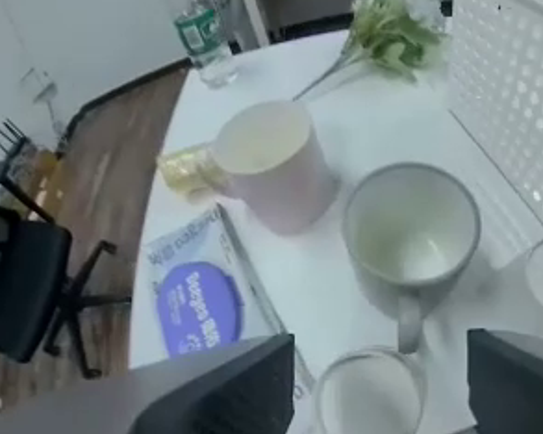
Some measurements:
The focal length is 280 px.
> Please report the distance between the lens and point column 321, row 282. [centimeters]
It's about 24.4 centimeters away.
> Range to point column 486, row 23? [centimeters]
About 15.4 centimeters.
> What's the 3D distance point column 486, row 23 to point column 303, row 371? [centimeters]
approx 32.6 centimeters
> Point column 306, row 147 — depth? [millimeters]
Estimated at 207 millimeters.
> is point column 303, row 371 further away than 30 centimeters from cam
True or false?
False
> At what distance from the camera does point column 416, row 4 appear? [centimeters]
Roughly 25.7 centimeters from the viewpoint.
